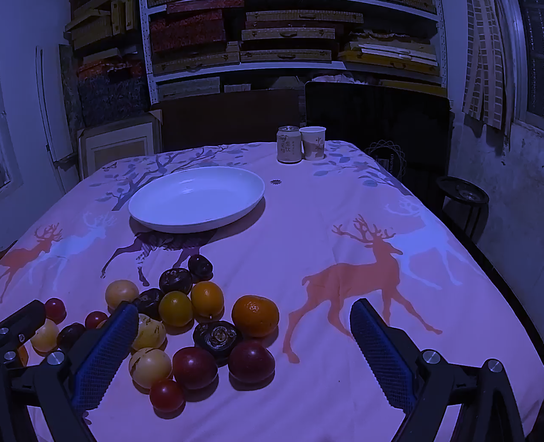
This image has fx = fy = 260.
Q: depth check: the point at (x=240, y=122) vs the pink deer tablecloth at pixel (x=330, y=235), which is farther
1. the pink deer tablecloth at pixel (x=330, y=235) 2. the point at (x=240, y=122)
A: 2
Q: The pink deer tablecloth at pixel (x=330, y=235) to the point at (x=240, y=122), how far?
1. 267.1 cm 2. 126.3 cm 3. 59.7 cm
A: 2
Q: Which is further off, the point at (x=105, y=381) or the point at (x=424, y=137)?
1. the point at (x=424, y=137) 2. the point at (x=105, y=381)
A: 1
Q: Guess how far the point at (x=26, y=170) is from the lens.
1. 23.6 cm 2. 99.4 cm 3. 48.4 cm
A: 2
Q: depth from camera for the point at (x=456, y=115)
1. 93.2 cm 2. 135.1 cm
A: 2
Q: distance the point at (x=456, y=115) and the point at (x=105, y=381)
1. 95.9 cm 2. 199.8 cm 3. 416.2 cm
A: 2
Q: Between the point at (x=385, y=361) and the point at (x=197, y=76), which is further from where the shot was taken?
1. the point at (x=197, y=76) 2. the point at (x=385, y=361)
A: 1
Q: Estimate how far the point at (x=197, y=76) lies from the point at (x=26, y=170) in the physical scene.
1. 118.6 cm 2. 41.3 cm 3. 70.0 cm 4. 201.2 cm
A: 1
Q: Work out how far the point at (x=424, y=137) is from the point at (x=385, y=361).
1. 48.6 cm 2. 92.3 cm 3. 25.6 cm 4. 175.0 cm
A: 4
